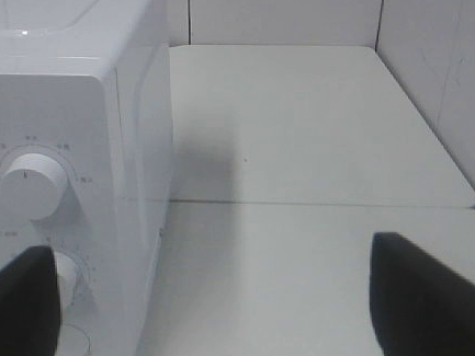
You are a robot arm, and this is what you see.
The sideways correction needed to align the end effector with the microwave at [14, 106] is 10 centimetres left.
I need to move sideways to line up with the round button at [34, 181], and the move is 9 centimetres left.
